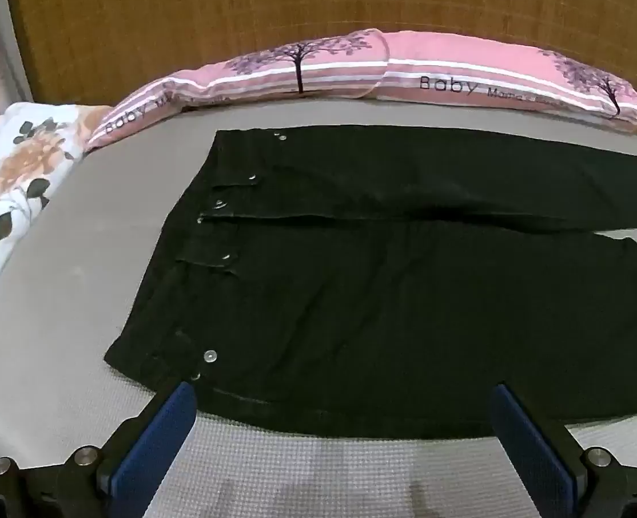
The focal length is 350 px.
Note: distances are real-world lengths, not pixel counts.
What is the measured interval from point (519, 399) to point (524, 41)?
772 mm

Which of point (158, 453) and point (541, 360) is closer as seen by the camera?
point (158, 453)

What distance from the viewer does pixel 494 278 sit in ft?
0.901

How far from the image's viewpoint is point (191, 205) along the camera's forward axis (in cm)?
36.5

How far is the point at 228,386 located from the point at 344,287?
0.387 feet

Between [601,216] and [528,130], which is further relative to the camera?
[528,130]

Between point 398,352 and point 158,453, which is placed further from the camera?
point 398,352

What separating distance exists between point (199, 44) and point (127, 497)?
83.3cm

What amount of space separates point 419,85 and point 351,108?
116mm

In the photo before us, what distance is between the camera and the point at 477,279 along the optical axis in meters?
0.275

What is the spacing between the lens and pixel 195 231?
33.5 cm

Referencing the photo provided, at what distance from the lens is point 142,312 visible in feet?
0.892

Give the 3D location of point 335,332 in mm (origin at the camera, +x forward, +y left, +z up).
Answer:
(253, -12, -54)

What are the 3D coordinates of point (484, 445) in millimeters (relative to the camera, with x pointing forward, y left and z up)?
(188, -107, -121)

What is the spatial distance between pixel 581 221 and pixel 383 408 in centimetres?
30.8

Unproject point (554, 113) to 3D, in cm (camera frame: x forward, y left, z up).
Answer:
(50.1, -42.6, 27.6)

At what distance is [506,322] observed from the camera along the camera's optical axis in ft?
0.806

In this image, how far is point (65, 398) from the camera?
0.234 m

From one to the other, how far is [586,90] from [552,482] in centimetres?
69.7

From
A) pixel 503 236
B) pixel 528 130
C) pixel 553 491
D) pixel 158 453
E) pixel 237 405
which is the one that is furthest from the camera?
pixel 528 130

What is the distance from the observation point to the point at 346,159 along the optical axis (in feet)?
1.314

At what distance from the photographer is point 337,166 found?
0.390 metres

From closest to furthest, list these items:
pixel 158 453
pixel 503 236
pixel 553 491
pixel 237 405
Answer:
pixel 553 491
pixel 158 453
pixel 237 405
pixel 503 236
